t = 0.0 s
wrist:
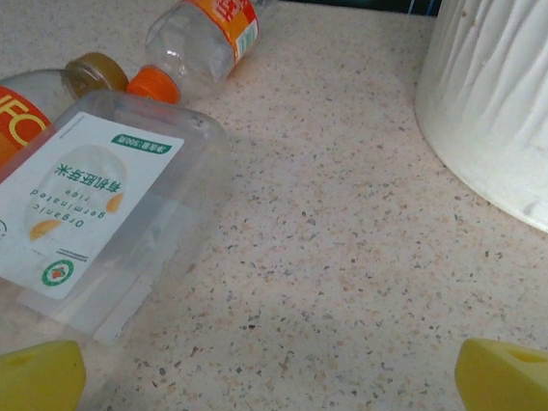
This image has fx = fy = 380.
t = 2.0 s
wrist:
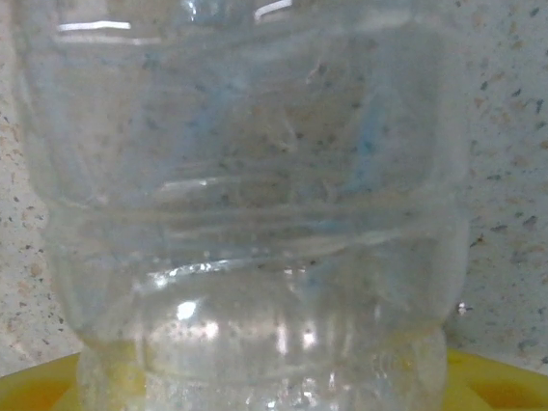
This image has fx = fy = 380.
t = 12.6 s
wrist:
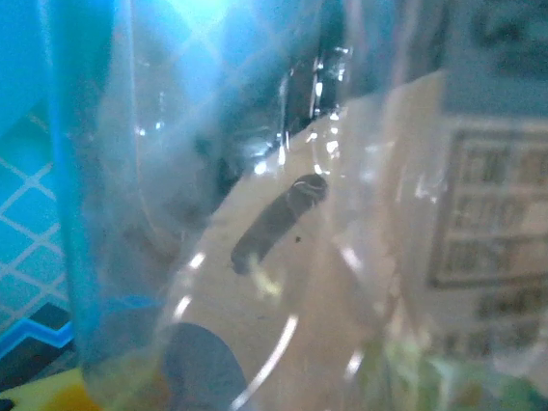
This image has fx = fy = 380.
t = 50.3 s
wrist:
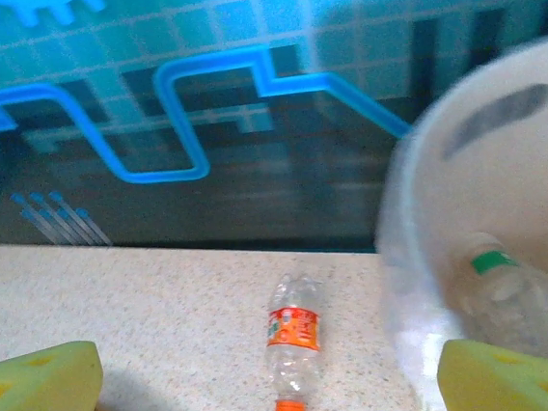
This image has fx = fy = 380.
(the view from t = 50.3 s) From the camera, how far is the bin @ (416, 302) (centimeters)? about 15.5 centimetres
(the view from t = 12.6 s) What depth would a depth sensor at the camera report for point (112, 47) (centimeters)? about 23.2 centimetres
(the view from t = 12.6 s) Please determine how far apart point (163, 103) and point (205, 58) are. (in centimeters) about 4.1 centimetres
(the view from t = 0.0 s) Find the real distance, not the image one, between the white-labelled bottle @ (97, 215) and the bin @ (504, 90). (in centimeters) about 19.2 centimetres
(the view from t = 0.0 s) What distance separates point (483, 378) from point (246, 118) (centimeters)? about 22.3 centimetres
